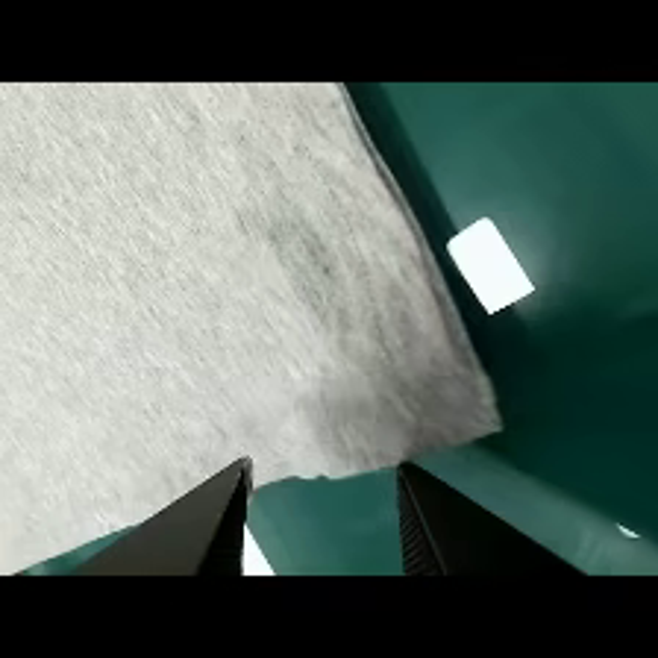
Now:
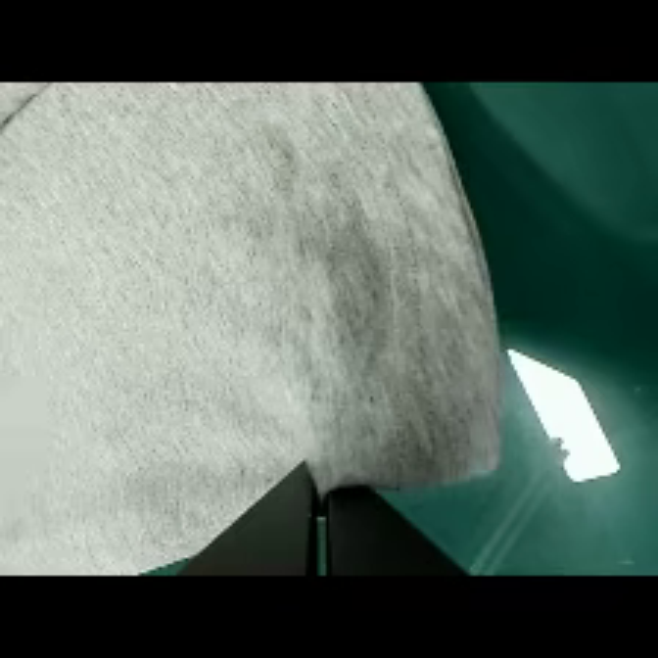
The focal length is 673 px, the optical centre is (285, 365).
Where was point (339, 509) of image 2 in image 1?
on the gripper
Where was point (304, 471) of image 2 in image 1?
on the gripper
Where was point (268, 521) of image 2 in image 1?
on the gripper
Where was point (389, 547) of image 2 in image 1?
on the gripper
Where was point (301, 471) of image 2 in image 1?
on the gripper
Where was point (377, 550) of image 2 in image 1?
on the gripper
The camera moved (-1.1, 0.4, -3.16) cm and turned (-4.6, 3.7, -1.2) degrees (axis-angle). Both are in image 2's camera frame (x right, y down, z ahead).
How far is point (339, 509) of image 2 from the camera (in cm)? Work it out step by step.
Match in image 1: it moves with the camera, so can't triangulate
Estimated depth ≈ 13.4 cm
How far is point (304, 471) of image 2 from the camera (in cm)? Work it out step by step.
Match in image 1: it moves with the camera, so can't triangulate
Estimated depth ≈ 15.4 cm
